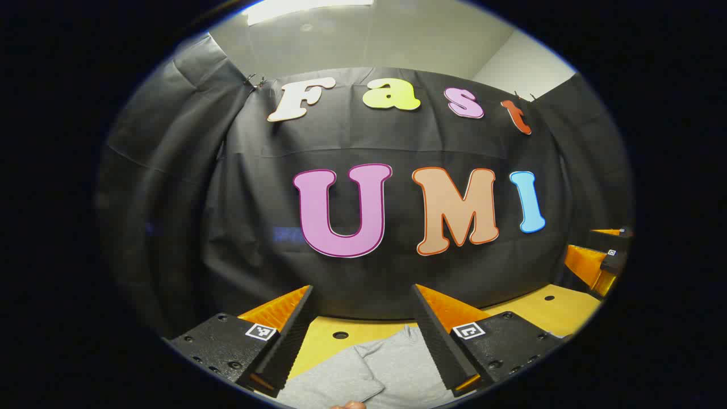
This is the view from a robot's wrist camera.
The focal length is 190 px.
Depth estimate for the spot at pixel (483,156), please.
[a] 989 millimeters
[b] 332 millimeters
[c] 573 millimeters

c

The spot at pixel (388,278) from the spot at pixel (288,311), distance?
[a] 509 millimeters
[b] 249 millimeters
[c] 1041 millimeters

a

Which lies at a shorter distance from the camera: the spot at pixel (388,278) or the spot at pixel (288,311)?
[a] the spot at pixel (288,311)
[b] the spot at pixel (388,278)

a

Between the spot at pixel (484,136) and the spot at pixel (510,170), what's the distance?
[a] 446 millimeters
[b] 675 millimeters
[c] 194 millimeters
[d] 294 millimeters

c

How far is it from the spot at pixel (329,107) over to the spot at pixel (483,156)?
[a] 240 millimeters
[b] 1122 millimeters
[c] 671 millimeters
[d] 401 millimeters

c

